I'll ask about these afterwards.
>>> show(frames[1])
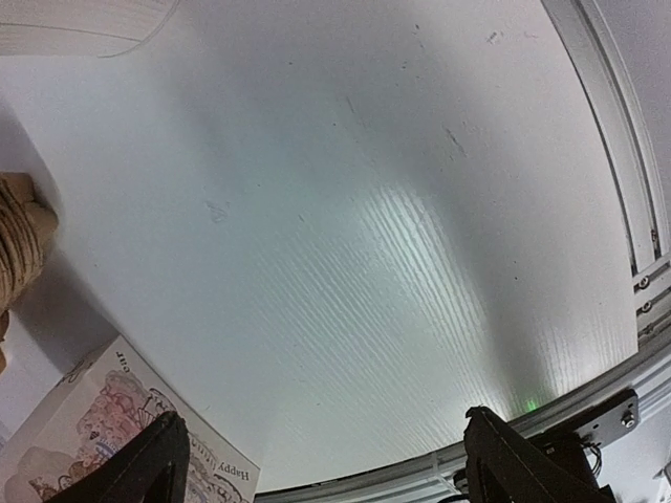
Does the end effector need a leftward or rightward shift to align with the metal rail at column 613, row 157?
Right.
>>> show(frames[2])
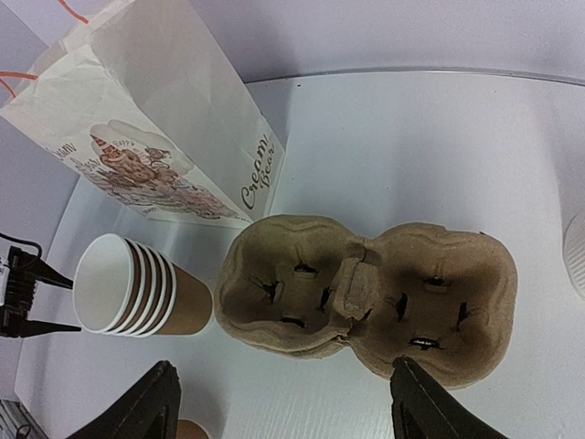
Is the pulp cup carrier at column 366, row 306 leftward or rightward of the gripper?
Right.
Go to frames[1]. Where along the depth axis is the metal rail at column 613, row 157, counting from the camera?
7 inches.
